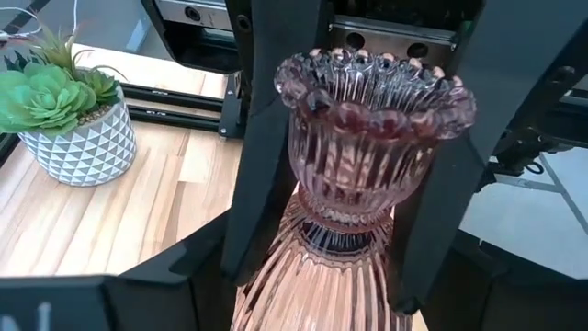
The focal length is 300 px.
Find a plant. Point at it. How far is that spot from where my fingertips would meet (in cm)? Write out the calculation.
Where the fingertips would meet: pixel (323, 220), depth ≈ 11.0 cm
Plant: pixel (46, 99), depth ≈ 34.2 cm
Ahead = object depth - fingertip depth = 34.2 - 11.0 = 23.2 cm
Right of the fingertips ≈ -30.1 cm
Down from the fingertips ≈ -9.9 cm
Straight-line distance = √(ahead² + right² + down²) = √(23.2² + (-30.1)² + (-9.9)²) = 39.3 cm
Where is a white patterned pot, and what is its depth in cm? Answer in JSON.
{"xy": [84, 156], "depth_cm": 39.7}
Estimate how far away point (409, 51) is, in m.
0.091
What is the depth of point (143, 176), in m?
0.481
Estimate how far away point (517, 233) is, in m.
1.738
